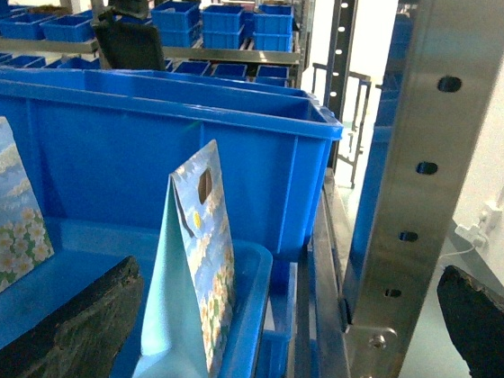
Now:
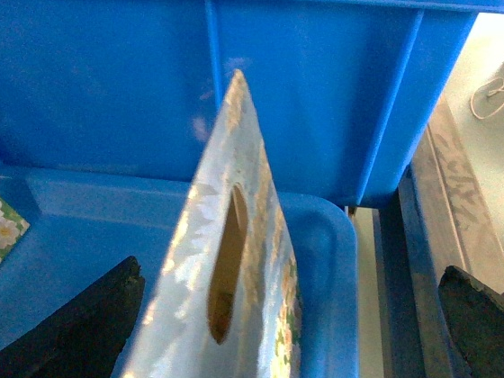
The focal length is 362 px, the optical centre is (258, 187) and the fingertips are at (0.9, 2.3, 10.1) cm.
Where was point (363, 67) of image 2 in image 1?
[275, 163]
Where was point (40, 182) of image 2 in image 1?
[70, 226]
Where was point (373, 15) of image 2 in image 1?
[279, 138]
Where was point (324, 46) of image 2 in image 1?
[257, 150]
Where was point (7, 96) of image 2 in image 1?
[64, 174]
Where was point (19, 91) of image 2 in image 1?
[73, 171]
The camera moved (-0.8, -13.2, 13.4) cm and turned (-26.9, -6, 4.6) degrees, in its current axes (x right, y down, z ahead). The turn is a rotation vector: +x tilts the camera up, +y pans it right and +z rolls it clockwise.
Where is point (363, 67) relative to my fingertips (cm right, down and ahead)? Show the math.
Match in image 1: (275, 163)
Lens distortion: small
Corrected for the turn = (275, 163) rotated by (26.9, 6, -4.6) degrees = (310, -33)
Parallax in y = -33 - 67 = -100 px
Pixels from centre = -33 - 187 = -220 px
Depth = (focal length * move down - pixels from centre * move ahead) / parallax = (362 * (-13.2) - (-220) * 13.4) / (-100) = (-4778.4 - (-2948)) / (-100) = -1830.4 / (-100) = 18.3 cm
Right of the camera = (x - centre x) * depth / focal length = (363 - 258) * 18.3 / 362 = 5.3 cm
Down from the camera = (y - centre y) * depth / focal length = (67 - 187) * 18.3 / 362 = -6.1 cm
Offset = (right, down, depth) - fingertips = (5.3, -6.1, 18.3) - (0.9, 2.3, 10.1) = (4.4, -8.4, 8.2) cm
Would closing now pinch that exact spot? no
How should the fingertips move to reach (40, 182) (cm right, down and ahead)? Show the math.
Match in image 1: (70, 226)
Lens distortion: small
Corrected for the turn = (70, 226) rotated by (26.9, 6, -4.6) degrees = (105, 66)
Parallax in y = 66 - 182 = -116 px
Pixels from centre = 66 - 187 = -121 px
Depth = (focal length * move down - pixels from centre * move ahead) / parallax = (362 * (-13.2) - (-121) * 13.4) / (-116) = (-4778.4 - (-1621.4)) / (-116) = -3157 / (-116) = 27.2 cm
Right of the camera = (x - centre x) * depth / focal length = (40 - 258) * 27.2 / 362 = -16.4 cm
Down from the camera = (y - centre y) * depth / focal length = (182 - 187) * 27.2 / 362 = -0.4 cm
Offset = (right, down, depth) - fingertips = (-16.4, -0.4, 27.2) - (0.9, 2.3, 10.1) = (-17.3, -2.7, 17.1) cm
Would closing now pinch that exact spot? no
